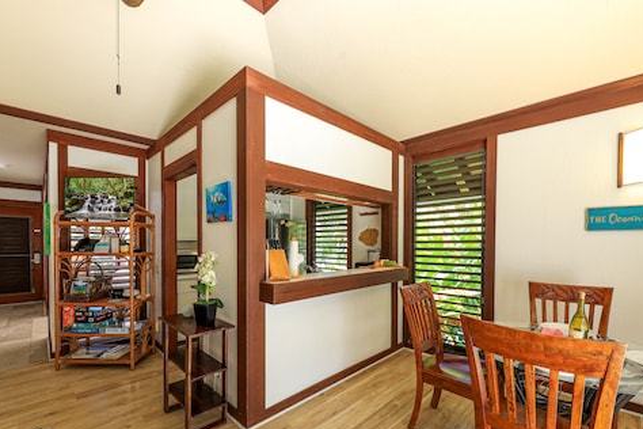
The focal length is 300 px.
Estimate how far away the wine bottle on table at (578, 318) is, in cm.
165.1
